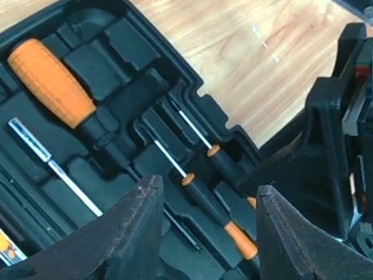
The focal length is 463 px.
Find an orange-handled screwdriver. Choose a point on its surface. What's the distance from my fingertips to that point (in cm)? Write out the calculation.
Where the fingertips would meet: at (208, 193), depth ≈ 14.9 cm
Orange-handled screwdriver: at (63, 90), depth ≈ 29.7 cm
Ahead = object depth - fingertip depth = 29.7 - 14.9 = 14.8 cm
Right of the fingertips ≈ -9.4 cm
Down from the fingertips ≈ -4.7 cm
Straight-line distance = √(ahead² + right² + down²) = √(14.8² + (-9.4)² + (-4.7)²) = 18.2 cm
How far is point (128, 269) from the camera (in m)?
0.090
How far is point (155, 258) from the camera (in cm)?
13.3
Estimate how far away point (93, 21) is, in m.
0.337
